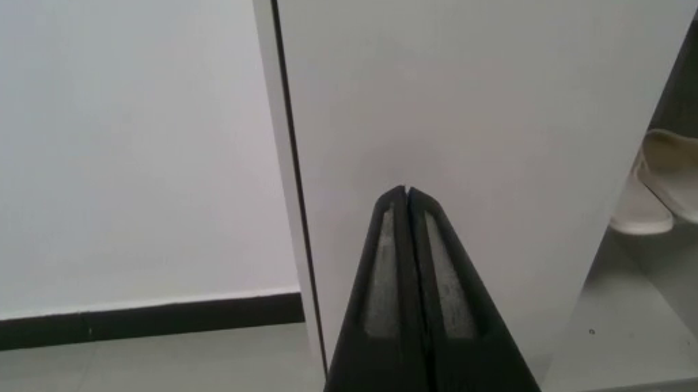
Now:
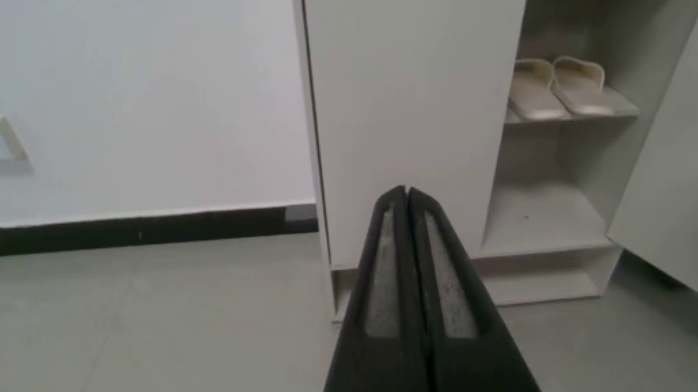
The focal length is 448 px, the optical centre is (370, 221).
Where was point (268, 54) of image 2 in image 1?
[244, 118]
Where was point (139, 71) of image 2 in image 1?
[68, 141]
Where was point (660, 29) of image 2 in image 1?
out of view
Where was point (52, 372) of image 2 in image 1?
out of view
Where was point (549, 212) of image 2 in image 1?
[620, 323]
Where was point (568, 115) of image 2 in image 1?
[676, 226]
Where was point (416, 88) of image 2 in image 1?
[465, 220]
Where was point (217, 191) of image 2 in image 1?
[185, 280]
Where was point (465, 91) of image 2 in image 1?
[542, 219]
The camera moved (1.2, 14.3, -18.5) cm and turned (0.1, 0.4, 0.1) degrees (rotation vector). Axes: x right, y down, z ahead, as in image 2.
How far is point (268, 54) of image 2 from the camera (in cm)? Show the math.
Same point in image 1: (244, 118)
Lens distortion: small
Corrected for the turn = (244, 118) rotated by (-0.1, -0.4, -0.1) degrees = (240, 119)
Shift in y = 119 - 54 = 65 px
Pixels from centre = 119 - 221 = -102 px
Depth = (focal length * move down - pixels from centre * move ahead) / shift = (448 * 14.3 - (-102) * (-18.5)) / 65 = (6406.4 - 1887) / 65 = 4519.4 / 65 = 69.5 cm
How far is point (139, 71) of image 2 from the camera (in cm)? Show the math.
Same point in image 1: (68, 141)
Lens distortion: small
Corrected for the turn = (68, 141) rotated by (-0.1, -0.4, -0.1) degrees = (63, 142)
Shift in x = 63 - 139 = -76 px
Pixels from centre = 63 - 370 = -307 px
Depth = (focal length * move right - pixels from centre * move ahead) / shift = (448 * 1.2 - (-307) * (-18.5)) / (-76) = (537.6 - 5679.5) / (-76) = -5141.9 / (-76) = 67.7 cm
